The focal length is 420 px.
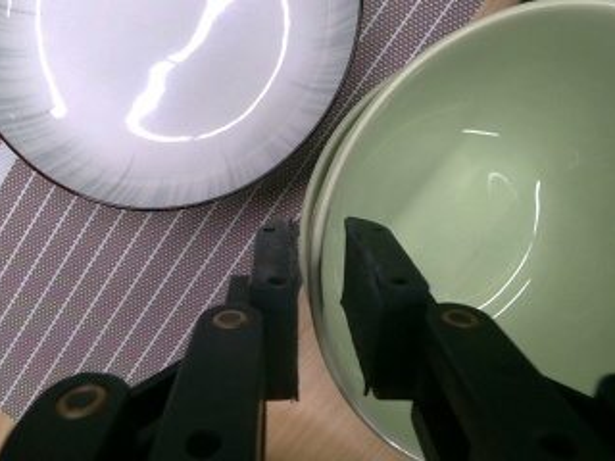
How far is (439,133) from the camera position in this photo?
168mm

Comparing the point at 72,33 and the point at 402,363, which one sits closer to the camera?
the point at 402,363

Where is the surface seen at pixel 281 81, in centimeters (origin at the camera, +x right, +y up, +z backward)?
(-1.3, 7.0, -19.7)

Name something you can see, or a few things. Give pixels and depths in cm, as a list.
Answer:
- plate [150,87]: 20.0 cm

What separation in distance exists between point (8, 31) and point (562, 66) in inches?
9.01

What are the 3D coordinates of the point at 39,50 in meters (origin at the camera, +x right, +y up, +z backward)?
(-0.131, 0.088, -0.194)

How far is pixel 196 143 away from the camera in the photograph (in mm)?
201

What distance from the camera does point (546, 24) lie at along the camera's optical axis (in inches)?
4.03

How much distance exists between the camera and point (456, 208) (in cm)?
18.1

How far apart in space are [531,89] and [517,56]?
1.02 inches

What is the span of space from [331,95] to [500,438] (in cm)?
15.1

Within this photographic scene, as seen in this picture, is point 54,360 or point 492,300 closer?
point 492,300

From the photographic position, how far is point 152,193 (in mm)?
187

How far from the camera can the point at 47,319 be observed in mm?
219

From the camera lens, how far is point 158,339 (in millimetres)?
220

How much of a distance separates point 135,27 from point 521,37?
170mm

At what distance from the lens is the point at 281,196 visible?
0.211m

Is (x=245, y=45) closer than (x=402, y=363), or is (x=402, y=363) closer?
(x=402, y=363)
